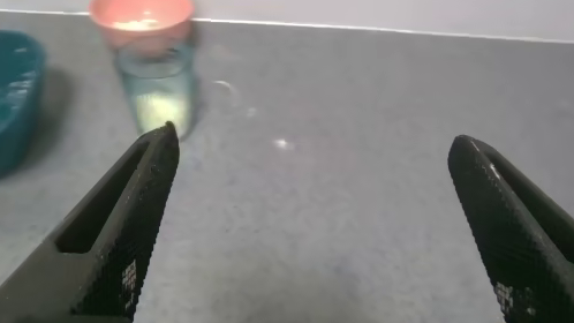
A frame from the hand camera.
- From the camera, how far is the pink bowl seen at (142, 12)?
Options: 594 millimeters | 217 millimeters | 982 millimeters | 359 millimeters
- 594 millimeters
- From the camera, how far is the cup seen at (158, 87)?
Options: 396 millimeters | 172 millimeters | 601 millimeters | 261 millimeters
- 396 millimeters
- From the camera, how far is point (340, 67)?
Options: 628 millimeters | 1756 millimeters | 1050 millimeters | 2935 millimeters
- 628 millimeters
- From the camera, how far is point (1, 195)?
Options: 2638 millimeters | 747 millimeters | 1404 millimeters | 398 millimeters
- 398 millimeters
